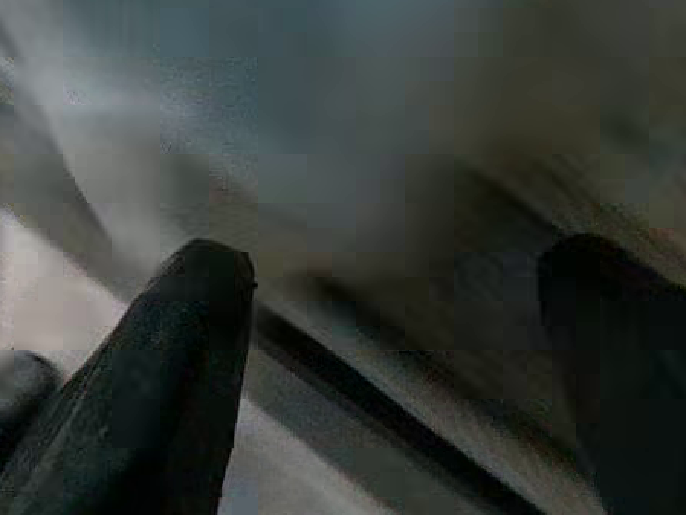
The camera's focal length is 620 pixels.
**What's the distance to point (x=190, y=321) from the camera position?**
about 7.0 centimetres

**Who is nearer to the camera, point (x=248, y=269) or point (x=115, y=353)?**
point (x=115, y=353)

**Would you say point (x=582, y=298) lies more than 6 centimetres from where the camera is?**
yes

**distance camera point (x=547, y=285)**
about 8.9 centimetres

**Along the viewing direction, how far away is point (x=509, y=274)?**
about 10.0 centimetres

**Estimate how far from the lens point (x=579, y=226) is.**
about 9.1 centimetres

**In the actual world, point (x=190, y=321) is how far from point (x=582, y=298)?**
about 5.0 centimetres

